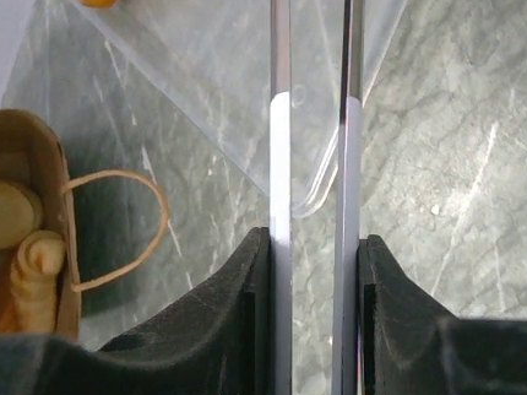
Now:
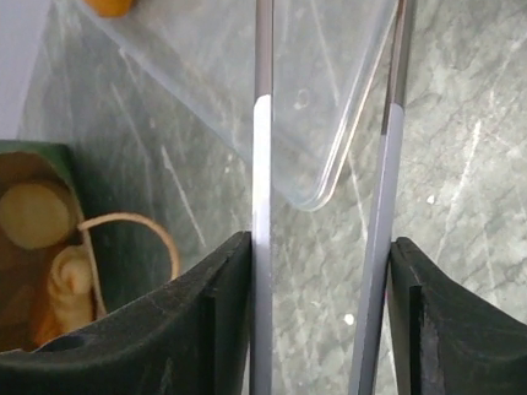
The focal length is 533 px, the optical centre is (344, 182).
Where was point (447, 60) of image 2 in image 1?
[463, 54]
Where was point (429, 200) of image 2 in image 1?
[434, 210]
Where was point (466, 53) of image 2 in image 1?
[485, 46]
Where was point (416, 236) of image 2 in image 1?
[415, 249]
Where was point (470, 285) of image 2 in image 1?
[474, 305]
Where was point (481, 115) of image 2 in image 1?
[498, 116]
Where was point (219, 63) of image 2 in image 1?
[210, 56]
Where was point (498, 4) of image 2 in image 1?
out of view
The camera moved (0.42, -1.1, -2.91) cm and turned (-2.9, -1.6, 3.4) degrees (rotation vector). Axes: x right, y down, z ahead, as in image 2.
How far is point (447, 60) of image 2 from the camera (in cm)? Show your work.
Match in image 1: (463, 54)
Lens distortion: small
Corrected for the turn = (463, 54) rotated by (2.9, 1.6, -3.4) degrees = (472, 17)
Shift in y = 17 - 60 = -43 px
Pixels from centre = 17 - 182 = -165 px
Depth = (focal length * move down - pixels from centre * move ahead) / shift = (533 * (-1.1) - (-165) * (-2.91)) / (-43) = (-586.3 - 480.15) / (-43) = -1066.45 / (-43) = 24.8 cm
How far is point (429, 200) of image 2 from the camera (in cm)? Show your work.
Match in image 1: (434, 210)
Lens distortion: small
Corrected for the turn = (434, 210) rotated by (2.9, 1.6, -3.4) degrees = (450, 177)
Shift in y = 177 - 200 = -23 px
Pixels from centre = 177 - 182 = -5 px
Depth = (focal length * move down - pixels from centre * move ahead) / shift = (533 * (-1.1) - (-5) * (-2.91)) / (-23) = (-586.3 - 14.55) / (-23) = -600.85 / (-23) = 26.1 cm
